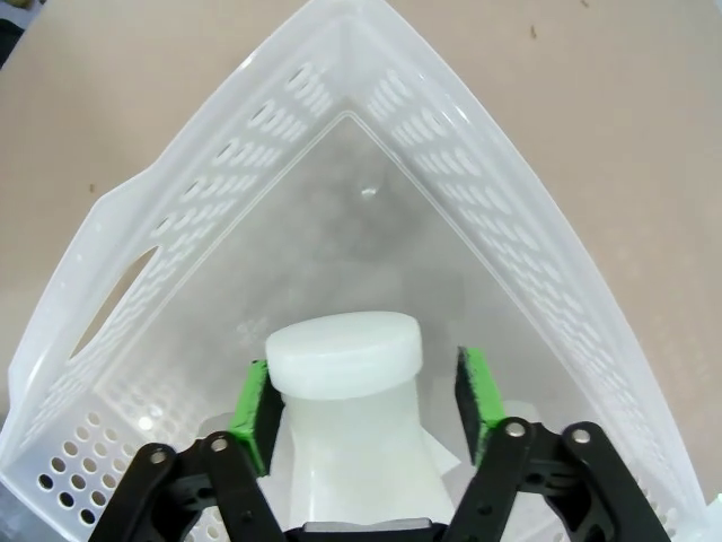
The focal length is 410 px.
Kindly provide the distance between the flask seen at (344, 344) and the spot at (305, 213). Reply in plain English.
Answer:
A straight line from the flask seen at (344, 344) to the spot at (305, 213) would be 0.059 m long.
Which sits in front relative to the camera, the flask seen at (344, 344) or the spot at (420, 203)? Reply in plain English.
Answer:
Between the spot at (420, 203) and the flask seen at (344, 344), the nearer to the camera turns out to be the flask seen at (344, 344).
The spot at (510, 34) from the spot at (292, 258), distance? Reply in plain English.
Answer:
The direct distance between the spot at (510, 34) and the spot at (292, 258) works out to 0.127 m.
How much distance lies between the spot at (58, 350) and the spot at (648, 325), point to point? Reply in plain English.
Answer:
The actual distance between the spot at (58, 350) and the spot at (648, 325) is close to 0.254 m.
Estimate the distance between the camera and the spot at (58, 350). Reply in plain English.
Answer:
The distance between the lens and the spot at (58, 350) is 0.101 m.
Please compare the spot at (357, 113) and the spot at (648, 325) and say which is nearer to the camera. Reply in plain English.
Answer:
Between the spot at (357, 113) and the spot at (648, 325), the one closer to the camera is the spot at (357, 113).
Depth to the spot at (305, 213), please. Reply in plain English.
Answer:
The spot at (305, 213) appears at a camera distance of 0.155 m.
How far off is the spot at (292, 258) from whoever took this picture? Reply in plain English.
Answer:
From the lens, the spot at (292, 258) is about 0.161 m away.
